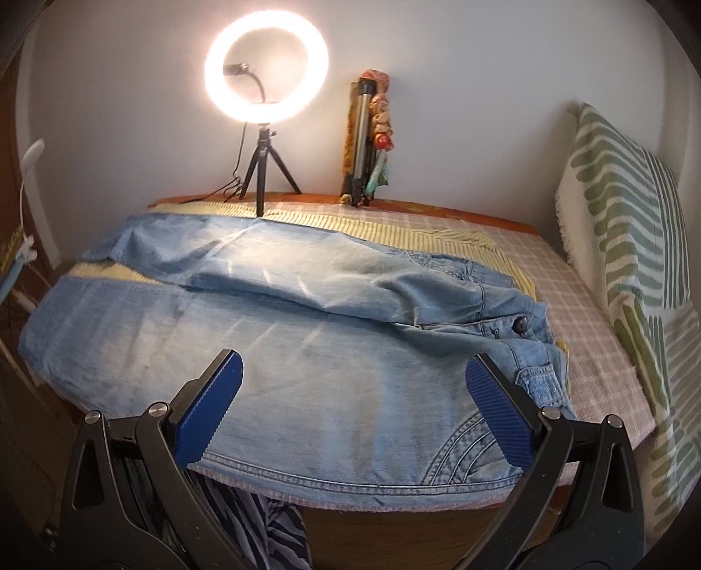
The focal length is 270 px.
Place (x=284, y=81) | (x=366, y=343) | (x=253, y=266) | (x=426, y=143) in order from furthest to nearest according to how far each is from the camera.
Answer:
1. (x=426, y=143)
2. (x=284, y=81)
3. (x=253, y=266)
4. (x=366, y=343)

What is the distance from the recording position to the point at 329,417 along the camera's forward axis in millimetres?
233

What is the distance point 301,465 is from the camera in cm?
19.2

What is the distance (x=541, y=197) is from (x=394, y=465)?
0.83m

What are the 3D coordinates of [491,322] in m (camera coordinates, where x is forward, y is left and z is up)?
(0.300, -0.173, -0.049)

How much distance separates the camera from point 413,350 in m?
0.30

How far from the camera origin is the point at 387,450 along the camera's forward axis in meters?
0.21

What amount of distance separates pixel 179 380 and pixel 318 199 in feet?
1.77

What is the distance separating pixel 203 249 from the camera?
0.41m

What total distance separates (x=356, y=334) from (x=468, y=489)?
0.715 ft

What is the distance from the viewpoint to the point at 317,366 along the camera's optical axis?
0.921ft

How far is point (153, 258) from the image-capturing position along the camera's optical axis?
38.8cm

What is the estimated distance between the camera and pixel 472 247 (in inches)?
20.40

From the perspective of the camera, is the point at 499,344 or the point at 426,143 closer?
the point at 499,344

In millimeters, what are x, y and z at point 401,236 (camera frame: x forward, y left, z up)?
(525, -98, 92)

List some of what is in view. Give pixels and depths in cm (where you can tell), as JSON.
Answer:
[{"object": "striped green cushion", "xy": [627, 245]}, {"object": "jeans", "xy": [316, 350], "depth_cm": 29.6}]

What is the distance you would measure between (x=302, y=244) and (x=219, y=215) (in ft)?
0.78

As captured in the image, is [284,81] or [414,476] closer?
[414,476]
